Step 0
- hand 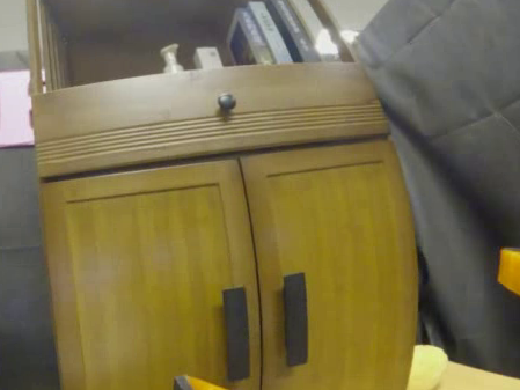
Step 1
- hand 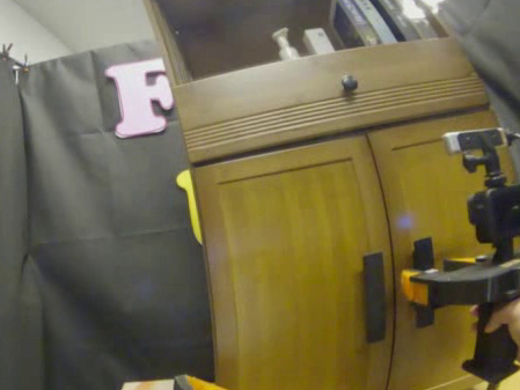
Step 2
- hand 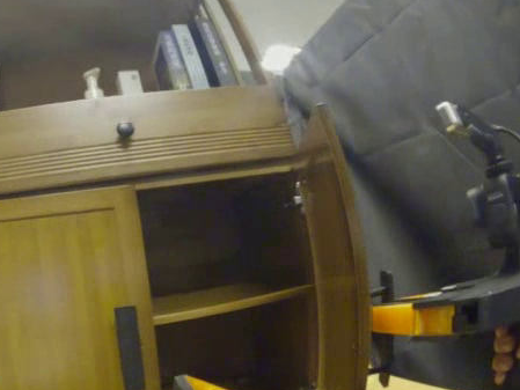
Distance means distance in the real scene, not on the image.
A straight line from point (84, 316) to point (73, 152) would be 31.1cm long.
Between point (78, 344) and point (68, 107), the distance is 46.4cm.
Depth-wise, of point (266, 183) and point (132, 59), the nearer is point (266, 183).
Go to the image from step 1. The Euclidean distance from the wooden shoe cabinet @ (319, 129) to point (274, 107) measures 9.5cm.
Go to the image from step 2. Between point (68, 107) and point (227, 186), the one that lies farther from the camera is point (227, 186).
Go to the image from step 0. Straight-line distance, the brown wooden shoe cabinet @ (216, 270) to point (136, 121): 29.4cm.
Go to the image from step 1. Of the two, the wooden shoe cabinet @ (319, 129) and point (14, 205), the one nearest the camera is the wooden shoe cabinet @ (319, 129).
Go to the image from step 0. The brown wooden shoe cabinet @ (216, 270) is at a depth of 56.3cm.
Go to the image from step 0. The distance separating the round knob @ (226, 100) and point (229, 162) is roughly 11.6cm.
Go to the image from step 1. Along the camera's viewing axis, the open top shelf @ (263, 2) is 107.1cm out.
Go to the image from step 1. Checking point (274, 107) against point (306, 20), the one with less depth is point (274, 107).
